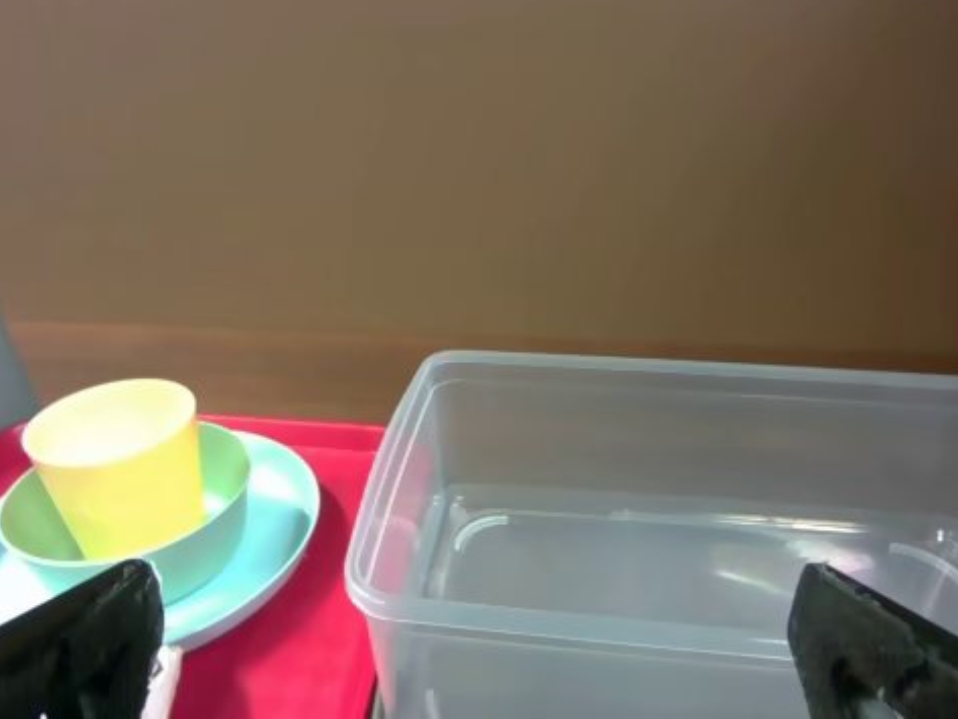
> What about the cup @ (118, 460), within 16cm of the jaw tips?
No
> If the end effector travels 50cm straight along where it's pointed, does it stop short of the tub @ (724, 519)?
No
> Is the tub @ (724, 519) further left than the gripper is?
No
